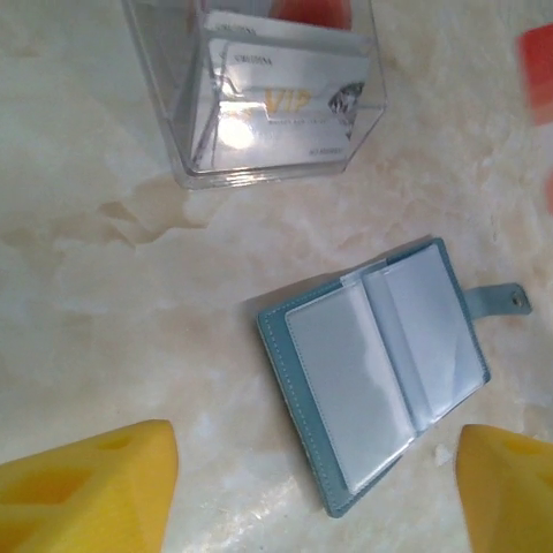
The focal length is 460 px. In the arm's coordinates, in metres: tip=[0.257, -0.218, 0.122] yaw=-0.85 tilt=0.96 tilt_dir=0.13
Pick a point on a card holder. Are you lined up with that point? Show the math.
Card holder: pixel (375, 354)
Where the gripper would land if lowered straight down: (143, 430)
Gap right in the image ≈ 0.115 m
Gap up in the image ≈ 0.039 m
Image right, in the arm's axes = (cos(yaw), sin(yaw)) = (cos(-0.85), sin(-0.85)) = (0.660, -0.751)
Image up, in the arm's axes = (-sin(yaw), cos(yaw)) = (0.751, 0.660)
Move = gap right * image right + gap up * image up = 0.115 * (0.660, -0.751) + 0.039 * (0.751, 0.660) = (0.105, -0.061) m
New position = tip + move = (0.257, -0.218) + (0.105, -0.061) = (0.362, -0.279) m
Length of the move = sqrt(0.105^2 + (-0.061)^2) = 0.121 m
Lined up (within 0.02 m)? 0.121 >= 0.02, so no
